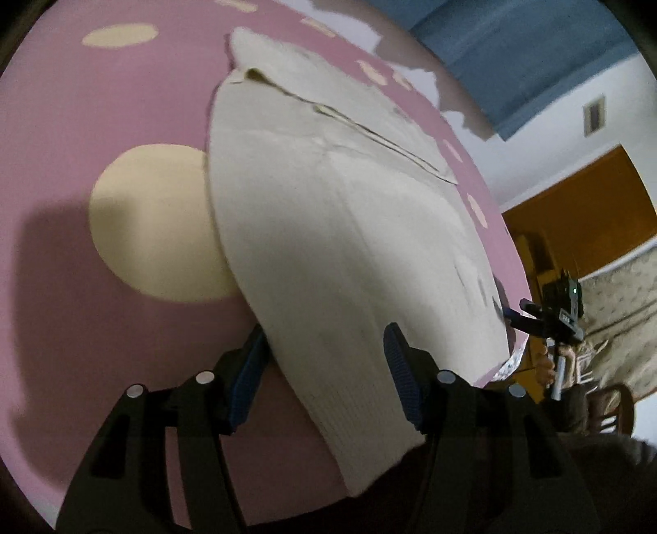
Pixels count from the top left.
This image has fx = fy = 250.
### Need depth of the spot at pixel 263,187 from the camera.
0.156 m

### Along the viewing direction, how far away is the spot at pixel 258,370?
0.103 m

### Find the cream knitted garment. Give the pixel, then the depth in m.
349,229, 0.187 m

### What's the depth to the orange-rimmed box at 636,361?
not found

